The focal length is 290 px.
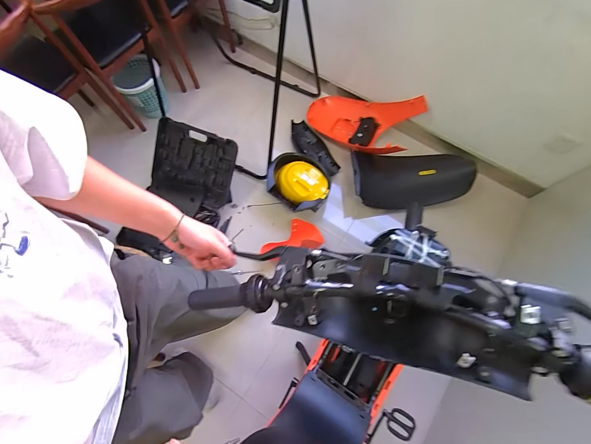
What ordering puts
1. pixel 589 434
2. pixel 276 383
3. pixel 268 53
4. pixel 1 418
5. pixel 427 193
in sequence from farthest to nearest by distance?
pixel 268 53, pixel 427 193, pixel 276 383, pixel 589 434, pixel 1 418

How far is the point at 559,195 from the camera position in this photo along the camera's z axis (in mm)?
1316

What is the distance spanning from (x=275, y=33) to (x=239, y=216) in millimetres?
915

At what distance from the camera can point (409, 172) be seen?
1378mm

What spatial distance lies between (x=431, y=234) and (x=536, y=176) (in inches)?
42.25

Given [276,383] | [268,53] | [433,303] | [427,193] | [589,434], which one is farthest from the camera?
[268,53]

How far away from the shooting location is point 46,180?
309 mm

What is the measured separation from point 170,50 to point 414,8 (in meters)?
1.19

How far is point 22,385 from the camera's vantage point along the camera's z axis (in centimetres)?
22.7

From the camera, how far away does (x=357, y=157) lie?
1.37 metres

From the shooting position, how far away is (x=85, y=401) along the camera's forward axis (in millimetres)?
306

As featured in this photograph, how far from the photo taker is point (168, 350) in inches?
46.41

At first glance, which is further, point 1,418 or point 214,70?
point 214,70

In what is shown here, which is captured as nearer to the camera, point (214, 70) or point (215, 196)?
point (215, 196)

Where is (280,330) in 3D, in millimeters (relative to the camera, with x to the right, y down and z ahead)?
(-64, 475, 1268)

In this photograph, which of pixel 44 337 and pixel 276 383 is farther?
pixel 276 383

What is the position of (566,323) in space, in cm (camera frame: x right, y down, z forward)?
(29.1, 10.9, 31.0)

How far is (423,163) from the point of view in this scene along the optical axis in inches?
54.47

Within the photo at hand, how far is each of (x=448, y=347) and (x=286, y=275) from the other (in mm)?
244

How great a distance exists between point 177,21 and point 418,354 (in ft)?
5.24

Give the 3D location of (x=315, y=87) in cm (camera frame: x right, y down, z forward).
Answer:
(11.0, -73.8, 158.7)

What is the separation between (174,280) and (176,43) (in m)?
1.34

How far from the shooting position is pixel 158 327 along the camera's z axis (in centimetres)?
62.7
